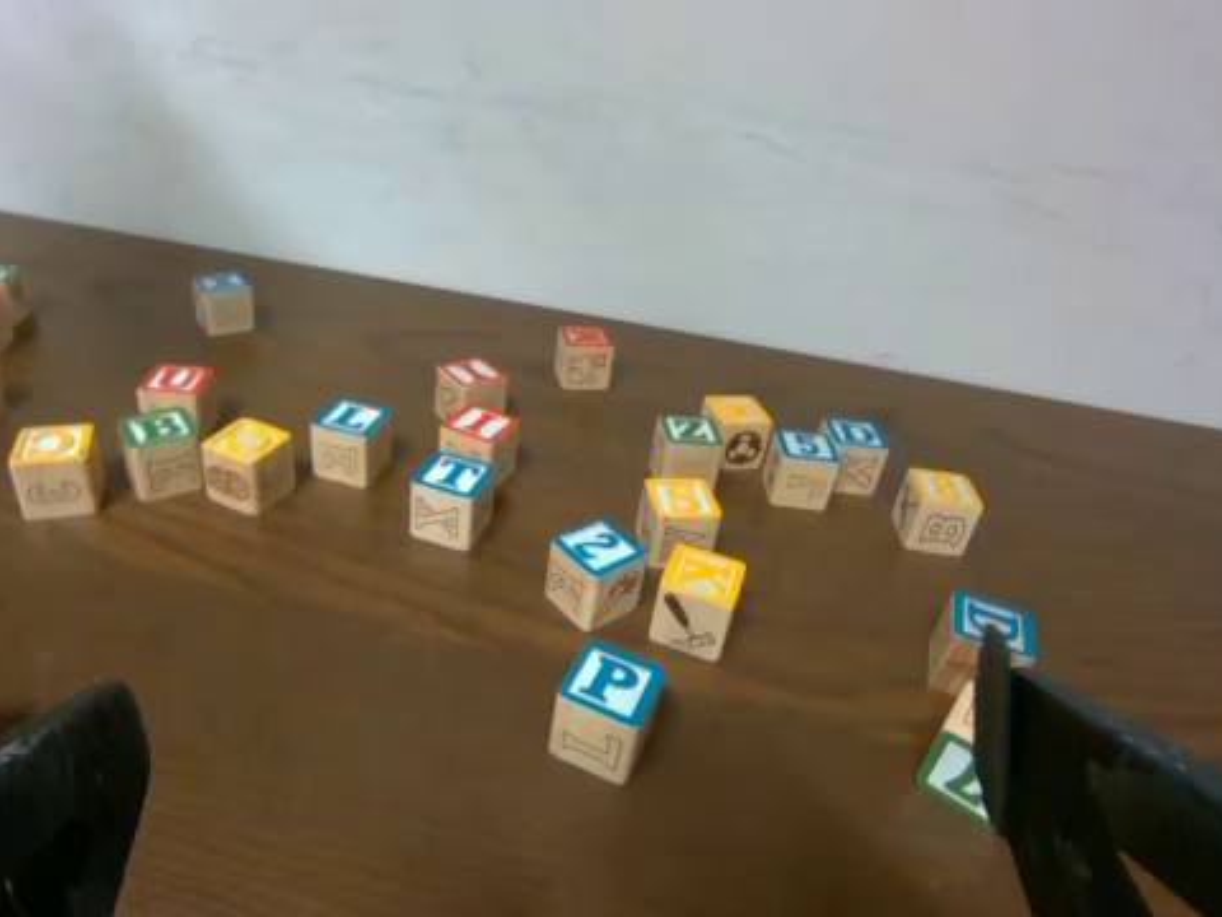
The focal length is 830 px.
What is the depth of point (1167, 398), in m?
0.57
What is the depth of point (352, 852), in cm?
25.3
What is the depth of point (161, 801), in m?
0.26
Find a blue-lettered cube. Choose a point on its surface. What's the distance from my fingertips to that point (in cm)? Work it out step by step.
Where the fingertips would meet: at (553, 759), depth: about 9.5 cm
Blue-lettered cube: at (599, 559), depth: about 33.3 cm
Forward = object depth - fingertip depth = 33.3 - 9.5 = 23.8 cm
Right of the fingertips: about 1.8 cm
Down from the fingertips: about 0.7 cm
Straight-line distance = sqrt(forward^2 + right^2 + down^2) = sqrt(23.8^2 + 1.8^2 + 0.7^2) = 23.9 cm
